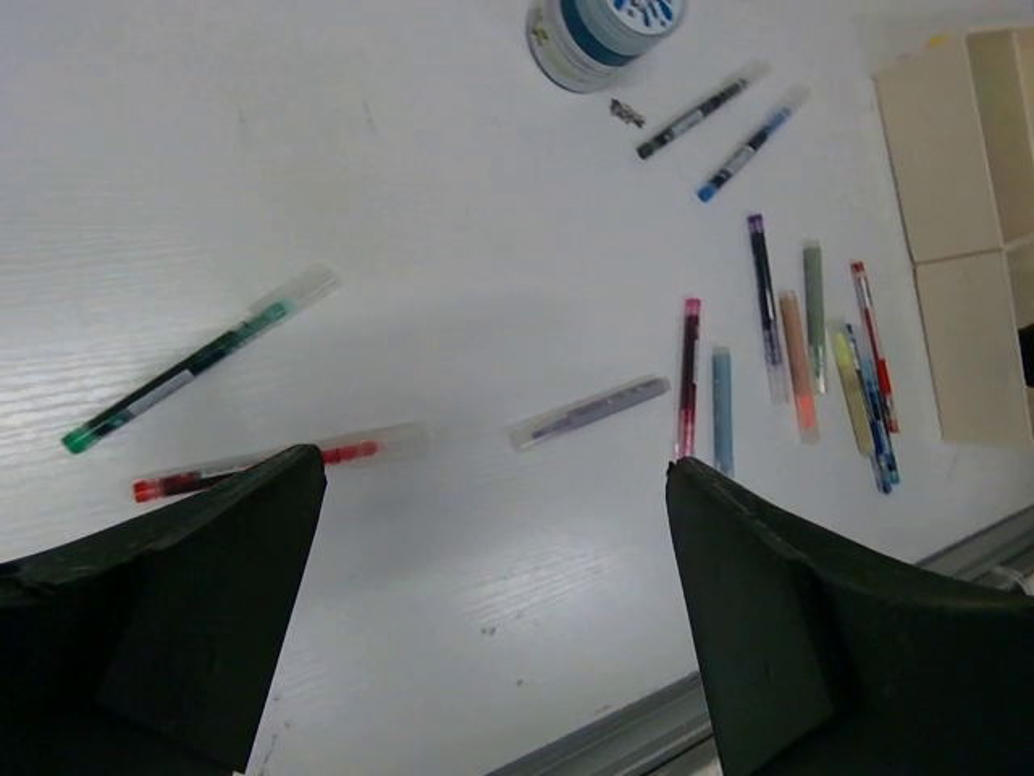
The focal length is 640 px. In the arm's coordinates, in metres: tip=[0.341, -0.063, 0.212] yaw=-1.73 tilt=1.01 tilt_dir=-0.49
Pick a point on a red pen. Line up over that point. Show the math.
Red pen: pixel (690, 343)
Spot straight below the gripper: (328, 441)
Gap right in the picture ≈ 0.238 m
Gap up in the picture ≈ 0.065 m
Picture right, in the arm's axes = (cos(yaw), sin(yaw)) = (cos(-1.73), sin(-1.73)) = (-0.159, -0.987)
Picture up, in the arm's axes = (-sin(yaw), cos(yaw)) = (0.987, -0.159)
Move = gap right * picture right + gap up * picture up = 0.238 * (-0.159, -0.987) + 0.065 * (0.987, -0.159) = (0.026, -0.245) m
Target = tip + move = (0.341, -0.063) + (0.026, -0.245) = (0.367, -0.308) m
Distance to move = sqrt(0.026^2 + (-0.245)^2) = 0.246 m
Already lined up (within 0.02 m)? 0.246 >= 0.02, so no
